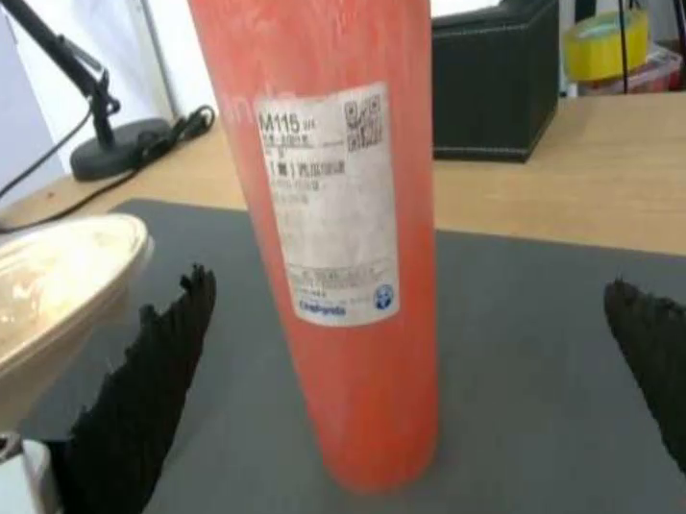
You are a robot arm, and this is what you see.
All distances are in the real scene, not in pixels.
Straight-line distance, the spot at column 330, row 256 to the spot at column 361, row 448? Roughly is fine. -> 7 centimetres
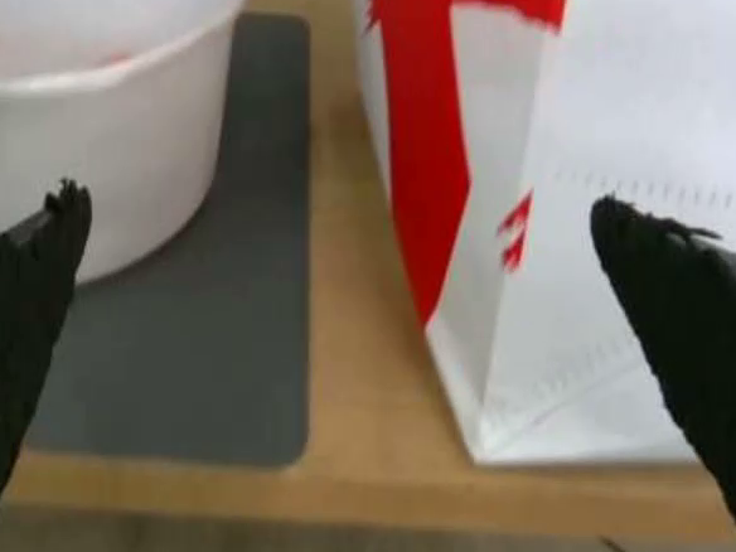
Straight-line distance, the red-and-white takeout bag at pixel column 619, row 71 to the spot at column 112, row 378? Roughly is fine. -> 22 centimetres
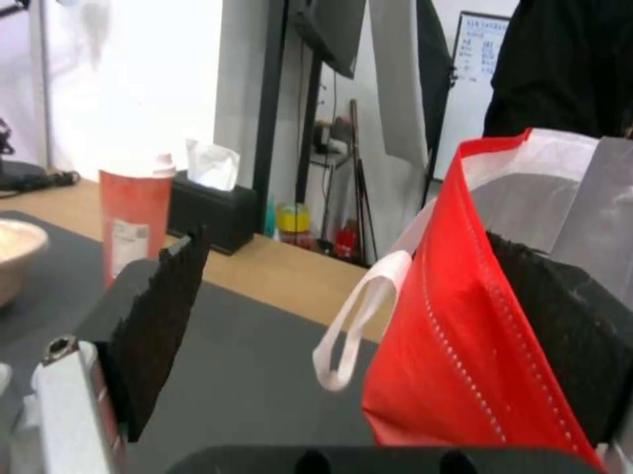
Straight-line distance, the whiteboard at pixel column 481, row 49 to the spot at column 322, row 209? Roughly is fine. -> 145 centimetres
